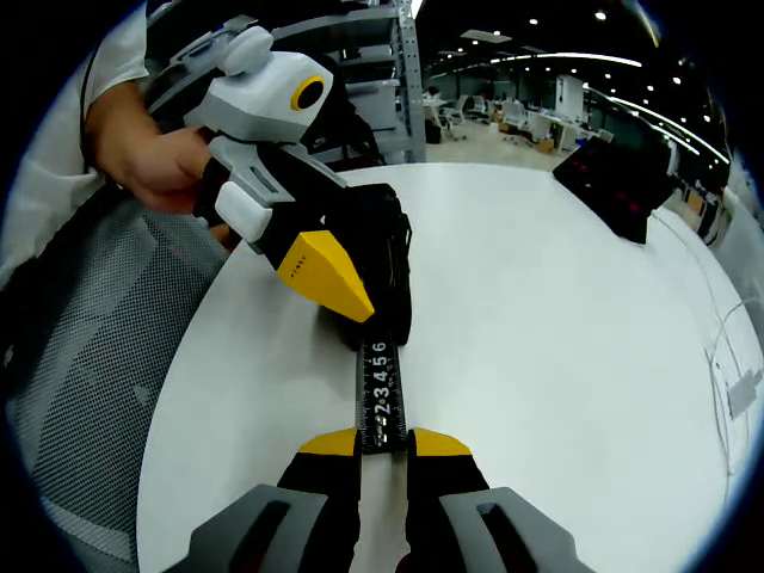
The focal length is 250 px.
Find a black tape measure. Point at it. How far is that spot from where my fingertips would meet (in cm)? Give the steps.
Where the fingertips would meet: at (393, 418), depth ≈ 12.5 cm
Black tape measure: at (380, 390), depth ≈ 12.4 cm
Forward = object depth - fingertip depth = 12.4 - 12.5 = -0.1 cm
Right of the fingertips ≈ -0.7 cm
Down from the fingertips ≈ -1.7 cm
Total distance = sqrt(forward^2 + right^2 + down^2) = sqrt((-0.1)^2 + (-0.7)^2 + (-1.7)^2) = 1.8 cm
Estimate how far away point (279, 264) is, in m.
0.12
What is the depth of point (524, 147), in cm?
275.7
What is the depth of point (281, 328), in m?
0.18
